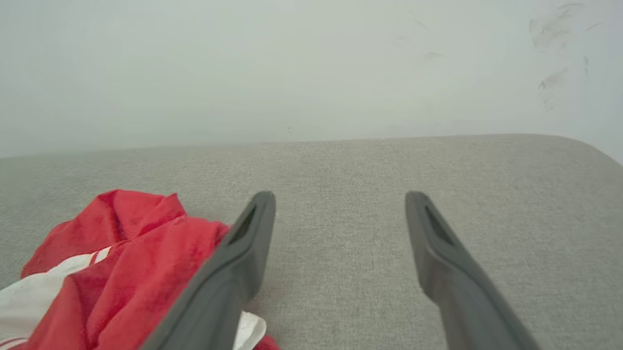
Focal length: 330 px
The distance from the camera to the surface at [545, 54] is 52 cm.
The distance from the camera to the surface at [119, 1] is 55 cm.
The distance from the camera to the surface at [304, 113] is 63 cm.
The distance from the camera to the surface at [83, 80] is 64 cm.
